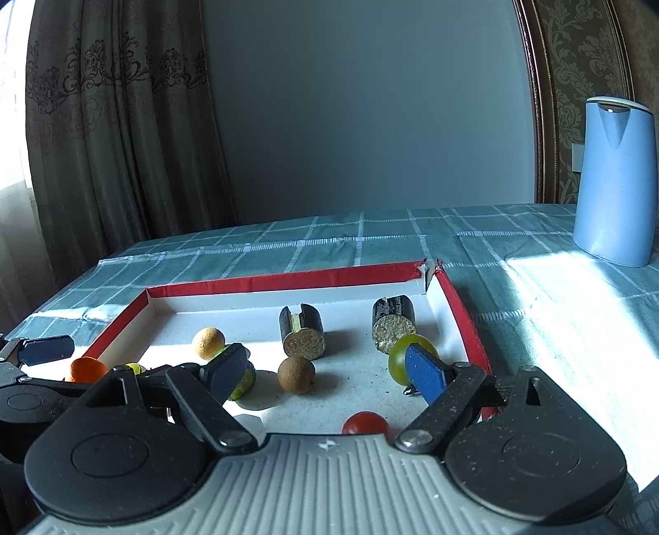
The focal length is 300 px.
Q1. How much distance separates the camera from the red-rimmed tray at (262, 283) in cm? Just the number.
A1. 30.5

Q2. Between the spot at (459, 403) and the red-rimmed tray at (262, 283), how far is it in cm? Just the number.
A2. 25.6

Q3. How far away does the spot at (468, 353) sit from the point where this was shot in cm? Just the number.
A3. 18.5

